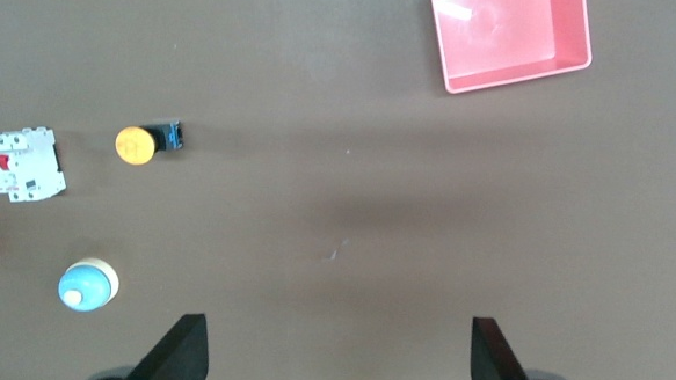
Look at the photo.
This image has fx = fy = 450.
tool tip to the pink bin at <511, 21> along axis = 353 millimetres
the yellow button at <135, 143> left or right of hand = Left
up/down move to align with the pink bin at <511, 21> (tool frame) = 179 millimetres up
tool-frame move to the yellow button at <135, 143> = 231 millimetres to the left, then 48 millimetres up, then 303 millimetres forward
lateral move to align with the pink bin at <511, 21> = 167 millimetres to the right
